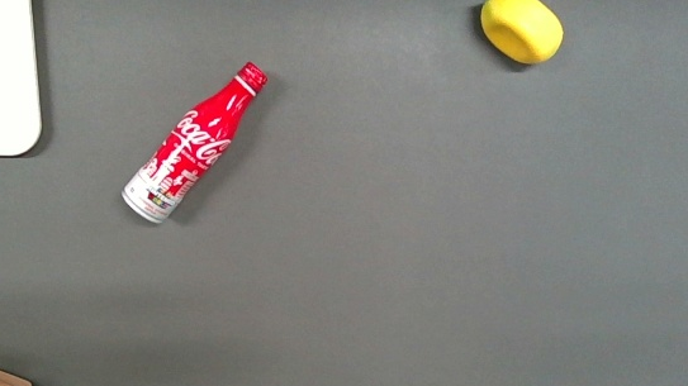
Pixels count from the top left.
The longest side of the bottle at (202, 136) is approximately 0.187 metres.
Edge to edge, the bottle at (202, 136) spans 0.050 metres.
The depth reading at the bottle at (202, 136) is 0.475 metres.
